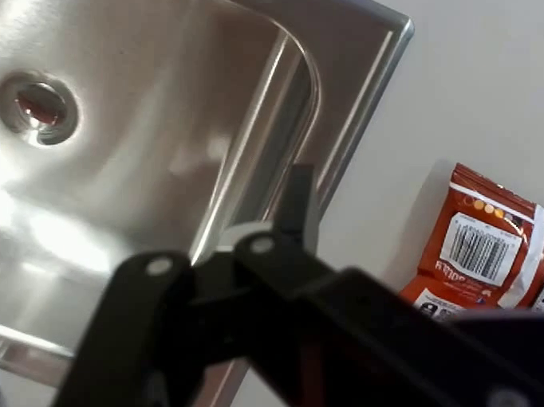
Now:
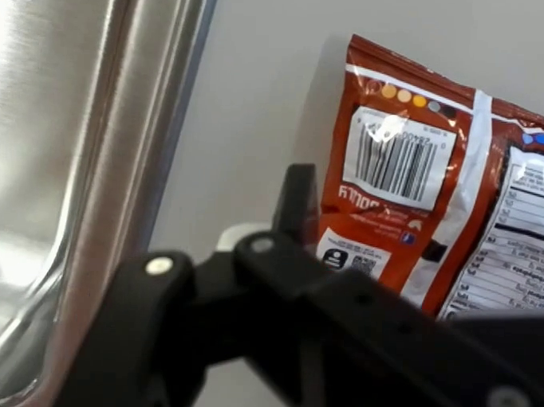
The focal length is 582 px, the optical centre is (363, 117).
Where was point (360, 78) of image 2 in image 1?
[459, 193]
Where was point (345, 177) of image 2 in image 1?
[441, 256]
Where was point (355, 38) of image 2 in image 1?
[458, 165]
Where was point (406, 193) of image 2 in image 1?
[484, 273]
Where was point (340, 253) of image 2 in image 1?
[433, 306]
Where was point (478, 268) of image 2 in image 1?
hidden
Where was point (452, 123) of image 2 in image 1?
[520, 230]
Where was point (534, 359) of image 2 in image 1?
on the gripper
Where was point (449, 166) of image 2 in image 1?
[515, 259]
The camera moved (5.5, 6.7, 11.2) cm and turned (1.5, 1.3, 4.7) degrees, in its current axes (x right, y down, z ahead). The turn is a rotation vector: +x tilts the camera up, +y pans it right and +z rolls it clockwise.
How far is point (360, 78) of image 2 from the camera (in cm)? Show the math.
Same point in image 1: (459, 193)
Lens distortion: small
With the camera's turn undone = (459, 193) rotated by (-1.5, -1.3, -4.7) degrees = (452, 201)
Parallax in y = 201 - 78 = 123 px
Pixels from centre = 201 - 117 = 84 px
Depth = (focal length * move down - pixels from centre * move ahead) / parallax = (582 * 6.7 - 84 * 11.2) / 123 = (3899.4 - 940.8) / 123 = 2958.6 / 123 = 24.1 cm
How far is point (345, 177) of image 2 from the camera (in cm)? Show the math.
Same point in image 1: (441, 256)
Lens distortion: small
With the camera's turn undone = (441, 256) rotated by (-1.5, -1.3, -4.7) degrees = (440, 265)
Parallax in x = 440 - 345 = 95 px
Pixels from centre = 440 - 363 = 77 px
Depth = (focal length * move right - pixels from centre * move ahead) / parallax = (582 * 5.5 - 77 * 11.2) / 95 = (3201 - 862.4) / 95 = 2338.6 / 95 = 24.6 cm
